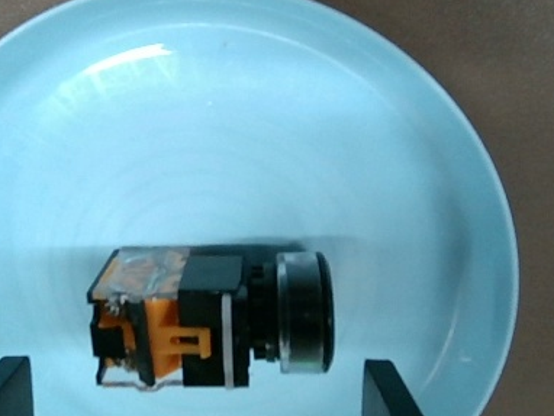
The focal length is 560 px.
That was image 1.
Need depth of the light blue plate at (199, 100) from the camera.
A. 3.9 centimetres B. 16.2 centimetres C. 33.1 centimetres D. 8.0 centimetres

B.

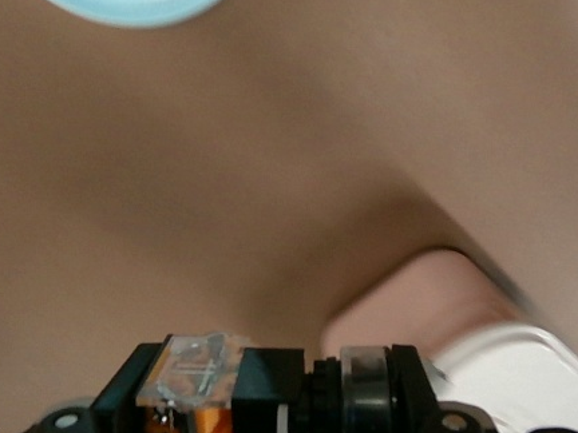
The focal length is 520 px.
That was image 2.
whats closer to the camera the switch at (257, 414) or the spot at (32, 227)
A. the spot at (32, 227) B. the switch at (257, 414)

B.

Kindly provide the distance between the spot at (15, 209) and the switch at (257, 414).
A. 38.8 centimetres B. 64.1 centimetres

A.

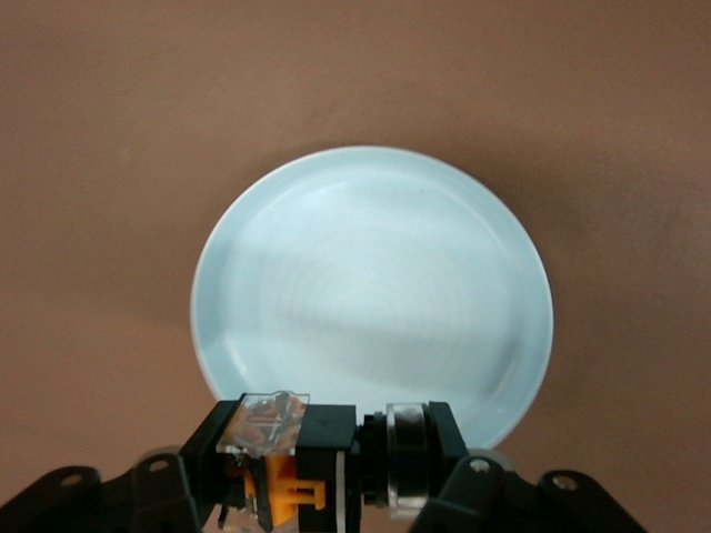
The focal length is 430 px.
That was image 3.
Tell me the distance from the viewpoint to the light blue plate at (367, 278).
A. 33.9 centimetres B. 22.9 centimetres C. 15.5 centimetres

B.

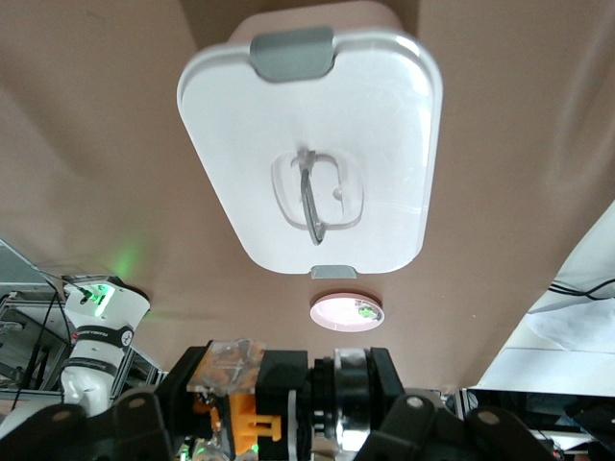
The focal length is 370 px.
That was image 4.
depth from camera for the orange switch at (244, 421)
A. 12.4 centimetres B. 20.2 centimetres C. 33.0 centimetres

A.

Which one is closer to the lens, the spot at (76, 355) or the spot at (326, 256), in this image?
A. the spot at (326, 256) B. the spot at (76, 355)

A.

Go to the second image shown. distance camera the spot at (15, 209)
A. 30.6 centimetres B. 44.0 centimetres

B.

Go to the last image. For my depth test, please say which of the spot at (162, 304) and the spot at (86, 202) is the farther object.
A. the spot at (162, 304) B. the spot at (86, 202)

A.

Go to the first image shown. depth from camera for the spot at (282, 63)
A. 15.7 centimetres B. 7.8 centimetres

A.

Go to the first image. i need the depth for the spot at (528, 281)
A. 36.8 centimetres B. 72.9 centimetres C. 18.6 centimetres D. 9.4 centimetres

C.

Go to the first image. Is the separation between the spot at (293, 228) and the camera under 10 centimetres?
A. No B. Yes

A.

